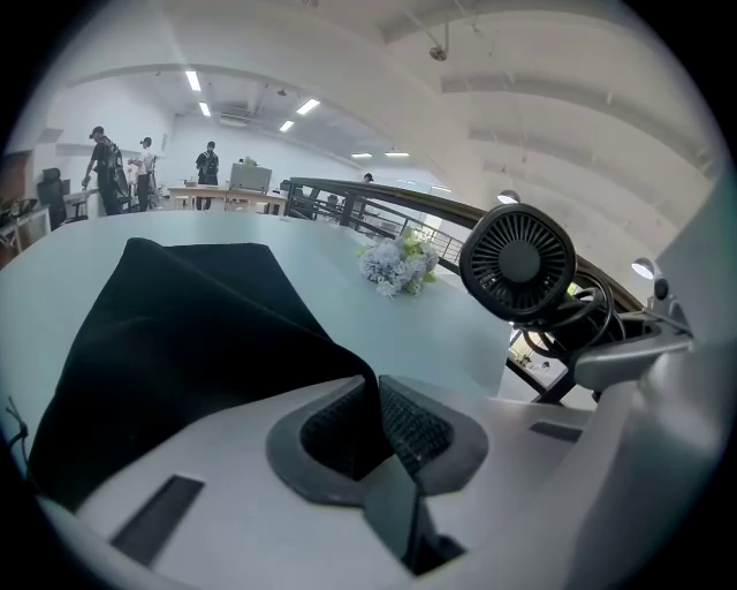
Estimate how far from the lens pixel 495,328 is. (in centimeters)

32.2 cm

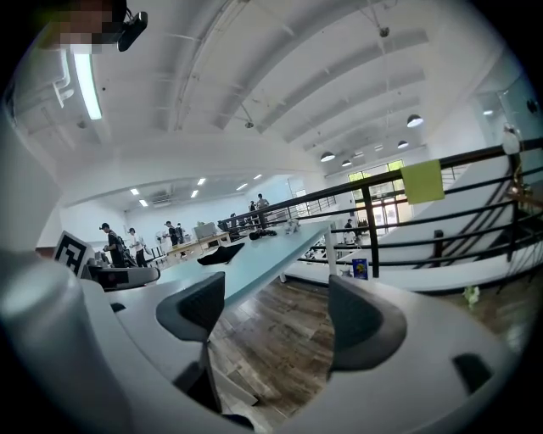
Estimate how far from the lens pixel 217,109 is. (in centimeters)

248.2 cm

